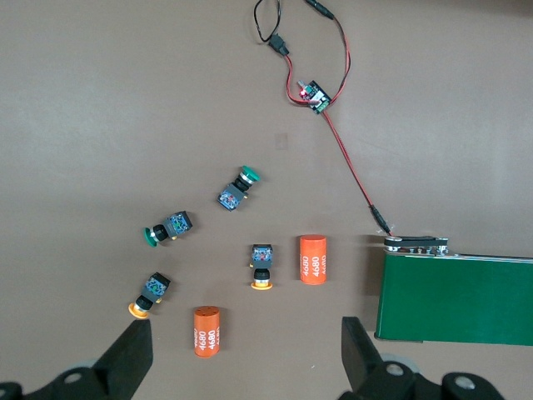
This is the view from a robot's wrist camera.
Operator: Left or right of the gripper: the orange cylinder at (311, 243)?
Robot: I'm going with right.
Operator: Along the gripper's pointing direction, would the orange cylinder at (311, 243) lie beyond a 90 centimeters advance? (Y/N)
Robot: N
